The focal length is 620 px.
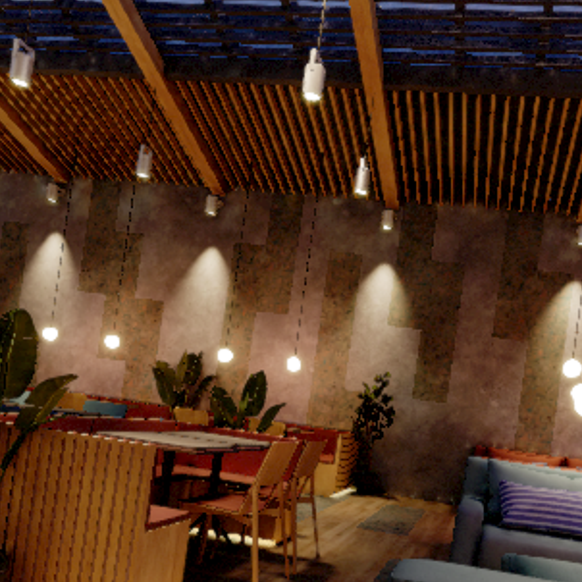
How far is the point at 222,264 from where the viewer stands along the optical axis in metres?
9.87

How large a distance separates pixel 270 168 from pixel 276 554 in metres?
6.59

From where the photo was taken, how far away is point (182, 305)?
9936 millimetres

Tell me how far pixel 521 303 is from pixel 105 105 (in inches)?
242

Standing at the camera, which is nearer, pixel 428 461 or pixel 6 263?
pixel 428 461

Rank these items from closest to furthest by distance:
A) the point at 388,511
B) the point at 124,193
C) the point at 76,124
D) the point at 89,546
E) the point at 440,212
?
the point at 89,546
the point at 388,511
the point at 440,212
the point at 76,124
the point at 124,193

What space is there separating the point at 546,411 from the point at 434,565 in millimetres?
7989

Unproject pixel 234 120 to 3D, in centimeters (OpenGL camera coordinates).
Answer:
(-66, 211, -879)

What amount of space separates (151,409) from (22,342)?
678cm

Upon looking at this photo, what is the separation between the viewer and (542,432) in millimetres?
7863

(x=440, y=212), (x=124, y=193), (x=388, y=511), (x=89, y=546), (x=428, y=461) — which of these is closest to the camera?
(x=89, y=546)

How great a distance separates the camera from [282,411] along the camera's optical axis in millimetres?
9071

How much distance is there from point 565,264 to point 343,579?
6179 mm

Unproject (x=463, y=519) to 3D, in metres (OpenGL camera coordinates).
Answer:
(1.01, -1.34, -3.35)

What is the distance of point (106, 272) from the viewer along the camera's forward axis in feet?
34.3

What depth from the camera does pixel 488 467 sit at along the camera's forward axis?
4.13 m

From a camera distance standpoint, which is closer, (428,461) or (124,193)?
(428,461)

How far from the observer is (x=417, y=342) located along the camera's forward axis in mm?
8687

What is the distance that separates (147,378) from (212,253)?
7.12 ft

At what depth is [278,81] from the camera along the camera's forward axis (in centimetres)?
790

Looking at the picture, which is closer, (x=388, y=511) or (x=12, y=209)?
(x=388, y=511)

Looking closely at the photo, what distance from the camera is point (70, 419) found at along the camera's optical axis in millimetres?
4052

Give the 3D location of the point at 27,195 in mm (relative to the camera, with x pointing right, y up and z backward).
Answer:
(-4125, 1380, -11179)
